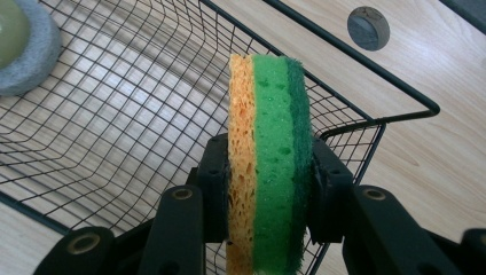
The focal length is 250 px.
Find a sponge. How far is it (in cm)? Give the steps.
Position in the image: (268, 127)
Edge pixels: (230, 164), (309, 165)
Size in pixels = sqrt((309 - 230)^2 + (165 - 164)^2) = 79 px
Actual size ≈ 2.6 cm
Distance from the camera = focal length * actual size / size in pixels = 250 * 2.6 / 79 = 8.2 cm
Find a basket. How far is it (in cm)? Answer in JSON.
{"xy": [107, 132], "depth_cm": 19.9}
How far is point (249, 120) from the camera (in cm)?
8.0
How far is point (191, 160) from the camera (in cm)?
20.8
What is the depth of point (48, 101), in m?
0.195
